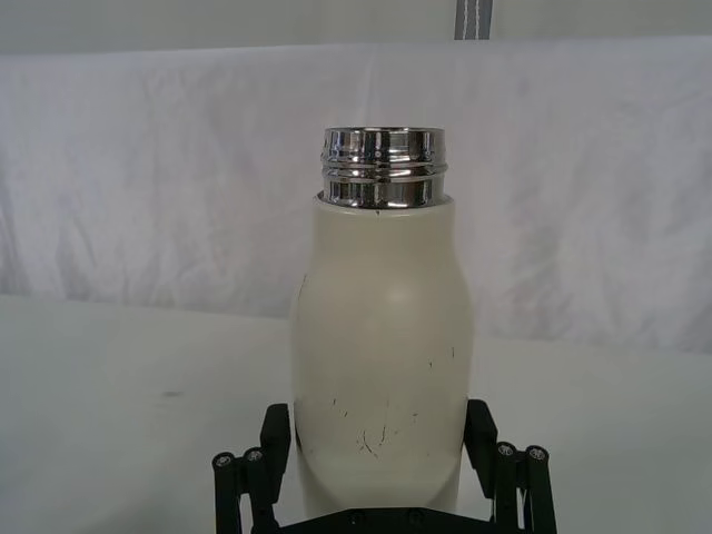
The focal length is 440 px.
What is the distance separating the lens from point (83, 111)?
0.546m

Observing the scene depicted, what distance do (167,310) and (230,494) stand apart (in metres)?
0.448

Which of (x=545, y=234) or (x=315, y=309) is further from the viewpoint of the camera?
(x=545, y=234)

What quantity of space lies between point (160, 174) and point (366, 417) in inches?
20.02

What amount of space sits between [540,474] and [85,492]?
0.282 m

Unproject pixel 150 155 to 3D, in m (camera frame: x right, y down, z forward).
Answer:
(-0.261, -0.149, 0.546)

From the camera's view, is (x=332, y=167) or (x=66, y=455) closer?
(x=332, y=167)

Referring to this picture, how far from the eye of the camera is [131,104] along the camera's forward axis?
531mm

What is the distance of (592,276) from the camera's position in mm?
497

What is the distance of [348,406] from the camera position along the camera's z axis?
14.7 centimetres

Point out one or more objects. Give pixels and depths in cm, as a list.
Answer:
- thermos (384,356): 14.1 cm

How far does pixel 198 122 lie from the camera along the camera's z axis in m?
0.522

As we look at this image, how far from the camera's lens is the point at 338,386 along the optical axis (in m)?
0.146

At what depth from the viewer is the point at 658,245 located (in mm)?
474

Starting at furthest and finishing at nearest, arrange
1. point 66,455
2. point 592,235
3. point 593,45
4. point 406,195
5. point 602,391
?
1. point 592,235
2. point 593,45
3. point 602,391
4. point 66,455
5. point 406,195

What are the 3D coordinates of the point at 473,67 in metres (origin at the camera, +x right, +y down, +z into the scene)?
(0.118, -0.214, 0.450)

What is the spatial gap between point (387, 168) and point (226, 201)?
0.459 metres

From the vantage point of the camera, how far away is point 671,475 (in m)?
0.293
